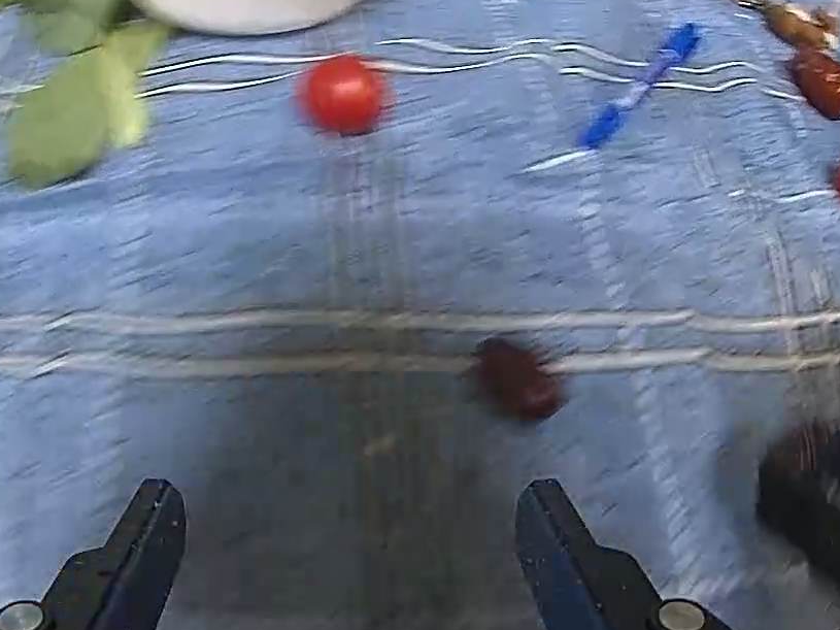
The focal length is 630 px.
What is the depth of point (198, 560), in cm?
14.9
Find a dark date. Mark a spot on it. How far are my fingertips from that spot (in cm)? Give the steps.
Where the fingertips would meet: pixel (351, 488), depth ≈ 13.1 cm
Dark date: pixel (511, 370), depth ≈ 16.7 cm
Ahead = object depth − fingertip depth = 16.7 − 13.1 = 3.6 cm
Right of the fingertips ≈ 4.3 cm
Down from the fingertips ≈ -2.2 cm
Total distance = √(ahead² + right² + down²) = √(3.6² + 4.3² + (-2.2)²) = 6.0 cm
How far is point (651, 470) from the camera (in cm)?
16.4
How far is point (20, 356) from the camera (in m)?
0.175
